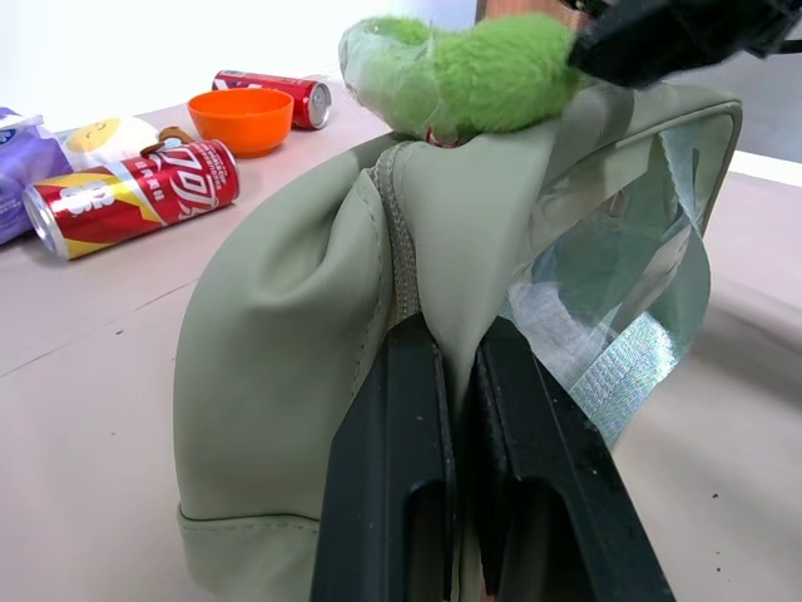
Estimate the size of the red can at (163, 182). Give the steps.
True size ~ 14.6 cm
Edge pixels: (35, 228), (234, 158)
Apparent size = sqrt((234 - 35)**2 + (228 - 158)**2) = 211 px
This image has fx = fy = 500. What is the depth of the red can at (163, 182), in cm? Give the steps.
Depth = focal length * true size / apparent size = 500 * 14.6 / 211 = 34.6 cm
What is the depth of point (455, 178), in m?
0.094
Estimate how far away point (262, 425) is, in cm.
9.8
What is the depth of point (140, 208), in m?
0.350
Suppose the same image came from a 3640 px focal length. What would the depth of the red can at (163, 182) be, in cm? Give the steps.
Depth = focal length * true size / apparent size = 3640 * 14.6 / 211 = 251.9 cm
